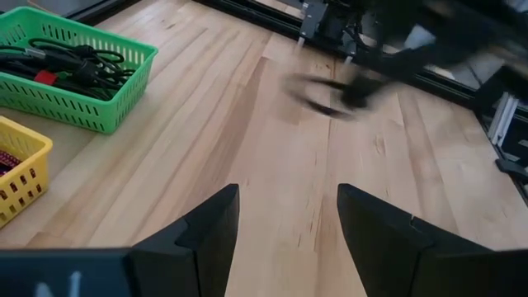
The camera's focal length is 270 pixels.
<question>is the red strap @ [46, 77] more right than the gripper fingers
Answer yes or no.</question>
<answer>no</answer>
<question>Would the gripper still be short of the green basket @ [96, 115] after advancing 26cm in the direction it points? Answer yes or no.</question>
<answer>no</answer>
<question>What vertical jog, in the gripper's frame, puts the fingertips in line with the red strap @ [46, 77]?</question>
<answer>up 3.5cm</answer>
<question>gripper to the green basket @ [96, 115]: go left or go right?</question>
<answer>left</answer>
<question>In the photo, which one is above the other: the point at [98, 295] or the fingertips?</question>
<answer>the fingertips</answer>
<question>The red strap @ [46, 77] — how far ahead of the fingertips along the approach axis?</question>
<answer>approximately 16.4cm</answer>
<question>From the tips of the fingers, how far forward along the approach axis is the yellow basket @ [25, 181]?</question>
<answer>approximately 7.8cm</answer>
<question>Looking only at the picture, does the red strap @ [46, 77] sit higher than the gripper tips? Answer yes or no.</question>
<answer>yes</answer>
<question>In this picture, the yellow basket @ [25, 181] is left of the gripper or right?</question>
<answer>left</answer>
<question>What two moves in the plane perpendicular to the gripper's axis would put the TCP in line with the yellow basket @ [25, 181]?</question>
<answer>left 18.8cm / down 3.3cm</answer>
